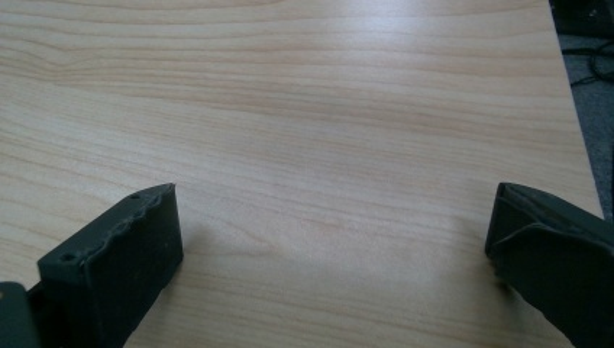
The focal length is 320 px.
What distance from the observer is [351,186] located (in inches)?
4.39

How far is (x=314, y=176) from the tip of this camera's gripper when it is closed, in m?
0.01

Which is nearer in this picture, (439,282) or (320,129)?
(439,282)

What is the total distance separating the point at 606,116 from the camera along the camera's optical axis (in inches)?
35.08

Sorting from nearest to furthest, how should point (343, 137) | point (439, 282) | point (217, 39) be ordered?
1. point (439, 282)
2. point (343, 137)
3. point (217, 39)

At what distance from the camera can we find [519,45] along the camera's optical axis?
14.1 cm

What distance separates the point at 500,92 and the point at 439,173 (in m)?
0.05

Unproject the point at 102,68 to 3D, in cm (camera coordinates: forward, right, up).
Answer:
(13.5, -8.8, 4.6)

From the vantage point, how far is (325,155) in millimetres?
117

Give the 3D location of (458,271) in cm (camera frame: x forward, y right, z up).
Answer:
(9.9, 4.8, -3.1)

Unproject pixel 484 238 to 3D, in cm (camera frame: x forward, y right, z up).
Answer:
(10.4, 5.9, -2.1)

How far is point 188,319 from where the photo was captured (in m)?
0.09

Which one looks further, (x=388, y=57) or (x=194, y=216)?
(x=388, y=57)

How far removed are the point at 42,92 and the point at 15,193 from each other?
0.152ft

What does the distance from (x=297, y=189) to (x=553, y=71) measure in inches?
4.84

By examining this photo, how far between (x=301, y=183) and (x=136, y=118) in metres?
0.07

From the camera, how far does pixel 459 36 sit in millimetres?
143

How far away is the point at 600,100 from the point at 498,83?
3.701 ft

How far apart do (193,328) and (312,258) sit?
1.60 inches

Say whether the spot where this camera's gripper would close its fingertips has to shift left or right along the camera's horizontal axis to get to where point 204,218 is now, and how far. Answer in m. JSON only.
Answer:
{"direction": "left", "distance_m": 0.043}

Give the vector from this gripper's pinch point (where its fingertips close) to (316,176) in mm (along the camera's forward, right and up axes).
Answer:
(1, -5, 8)

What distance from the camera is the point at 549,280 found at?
0.07 metres

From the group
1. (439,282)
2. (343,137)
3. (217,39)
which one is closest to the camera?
(439,282)

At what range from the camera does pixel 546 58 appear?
13.7 cm

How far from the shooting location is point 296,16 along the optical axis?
0.15 metres

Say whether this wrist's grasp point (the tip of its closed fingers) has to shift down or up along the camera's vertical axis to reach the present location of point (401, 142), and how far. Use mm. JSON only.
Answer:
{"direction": "up", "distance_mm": 20}
